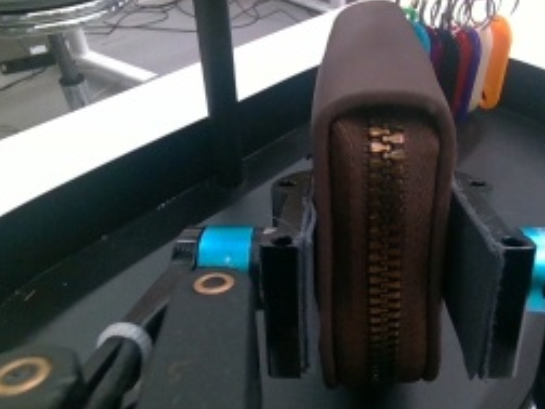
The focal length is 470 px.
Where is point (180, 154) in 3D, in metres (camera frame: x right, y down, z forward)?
(-0.036, -0.020, 0.196)

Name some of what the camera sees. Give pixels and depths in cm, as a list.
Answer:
- brown zip wallet (381, 217): 8.5 cm
- black upright post (213, 68): 17.6 cm

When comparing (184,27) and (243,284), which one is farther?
(184,27)

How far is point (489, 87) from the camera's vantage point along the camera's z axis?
8.38 inches

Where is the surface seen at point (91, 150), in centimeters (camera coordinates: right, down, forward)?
(-9.4, -2.9, 26.4)

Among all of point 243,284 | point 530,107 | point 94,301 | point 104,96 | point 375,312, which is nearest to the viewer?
point 243,284

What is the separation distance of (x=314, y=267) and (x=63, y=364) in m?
0.045

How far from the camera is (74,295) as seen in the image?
17.2cm

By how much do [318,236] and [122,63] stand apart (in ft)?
5.585

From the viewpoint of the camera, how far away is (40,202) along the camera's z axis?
0.166m

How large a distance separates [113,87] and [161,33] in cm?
48.2

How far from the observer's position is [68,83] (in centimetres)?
101.3

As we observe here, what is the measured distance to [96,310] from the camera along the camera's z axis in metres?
0.168

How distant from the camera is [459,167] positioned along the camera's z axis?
211 millimetres

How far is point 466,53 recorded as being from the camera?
0.640 ft

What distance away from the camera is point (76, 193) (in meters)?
0.174

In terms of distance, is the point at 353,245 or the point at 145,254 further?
the point at 145,254

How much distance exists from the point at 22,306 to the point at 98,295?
0.023 meters
